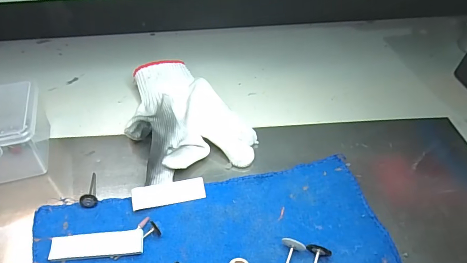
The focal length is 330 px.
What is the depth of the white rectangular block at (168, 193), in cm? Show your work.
Endpoints: (131, 200), (204, 186)
Physical span ≈ 6.8 cm
Apparent span = sqrt((204 - 131)^2 + (200 - 186)^2) = 74 px
Distance = focal length * physical span / apparent span = 330 * 6.8 / 74 = 30.3 cm
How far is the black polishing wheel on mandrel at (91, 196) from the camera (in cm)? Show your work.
Endpoints: (92, 172), (95, 206)
Physical span ≈ 3.2 cm
Apparent span = sqrt((95 - 92)^2 + (206 - 172)^2) = 34 px
Distance = focal length * physical span / apparent span = 330 * 3.2 / 34 = 31.1 cm
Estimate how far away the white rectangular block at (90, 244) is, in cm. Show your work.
Endpoints: (49, 250), (143, 240)
Physical span ≈ 7.8 cm
Apparent span = sqrt((143 - 49)^2 + (250 - 240)^2) = 95 px
Distance = focal length * physical span / apparent span = 330 * 7.8 / 95 = 27.1 cm
